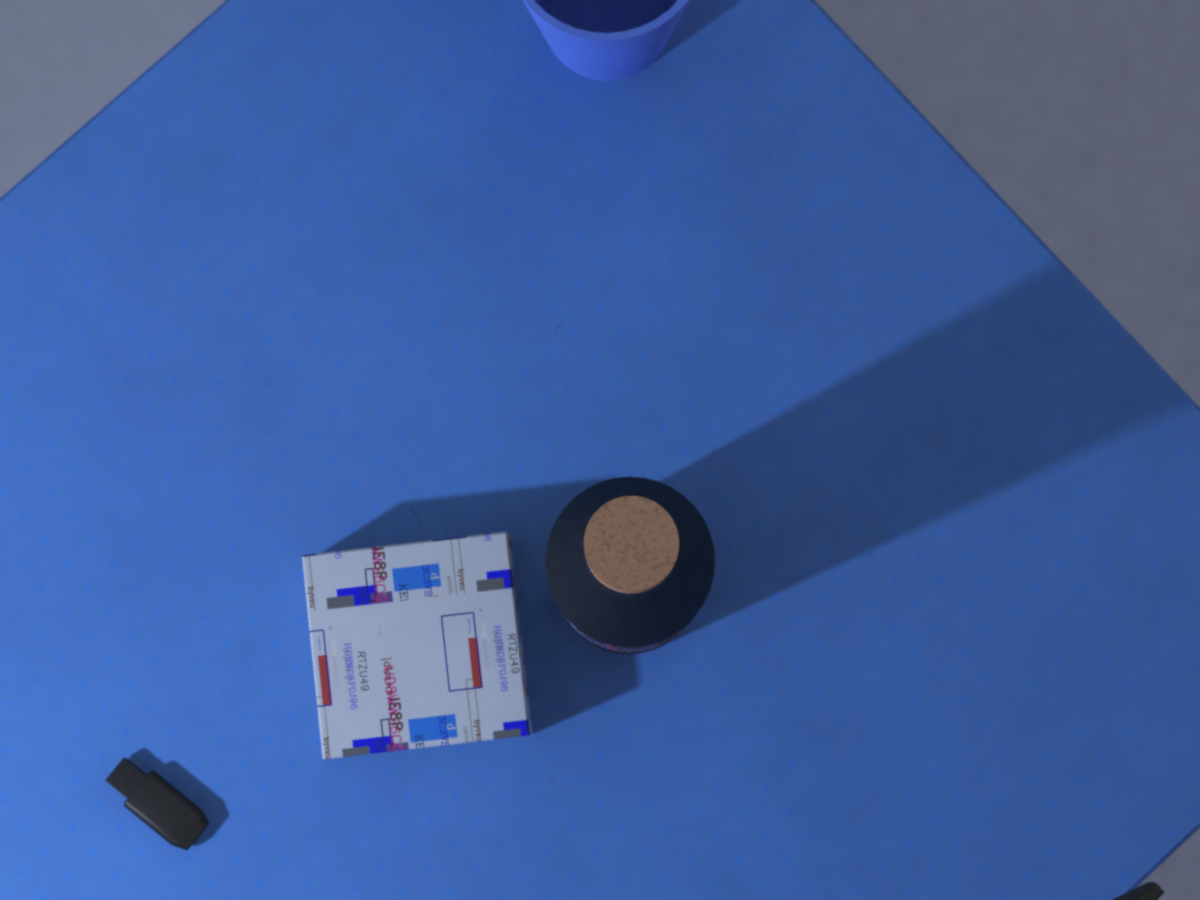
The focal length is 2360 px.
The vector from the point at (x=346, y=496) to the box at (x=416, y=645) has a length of 7.5 centimetres.
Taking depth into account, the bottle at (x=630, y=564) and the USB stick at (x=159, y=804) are 30.5 centimetres apart.
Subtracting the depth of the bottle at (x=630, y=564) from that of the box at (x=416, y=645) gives 20.1 centimetres.
